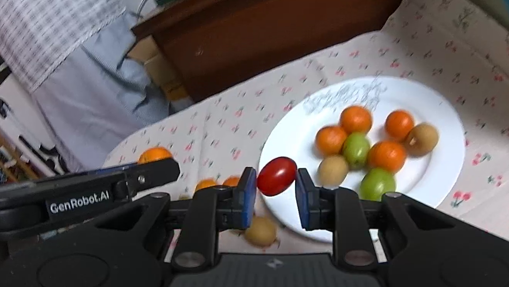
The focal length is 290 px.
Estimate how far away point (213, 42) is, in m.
0.479
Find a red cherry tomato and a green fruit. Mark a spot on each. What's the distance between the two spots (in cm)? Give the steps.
Red cherry tomato: at (276, 175), depth ≈ 14.3 cm
Green fruit: at (377, 182), depth ≈ 20.9 cm
Difference in the image plane ≈ 8.3 cm
Depth difference = 20.9 − 14.3 = 6.6 cm
Distance = √(difference in the image plane² + depth difference²) = √(8.3² + 6.6²) = 10.6 cm
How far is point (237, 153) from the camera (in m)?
0.351
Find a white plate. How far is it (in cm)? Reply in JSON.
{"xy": [428, 177], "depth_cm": 21.2}
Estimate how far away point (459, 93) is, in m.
0.274
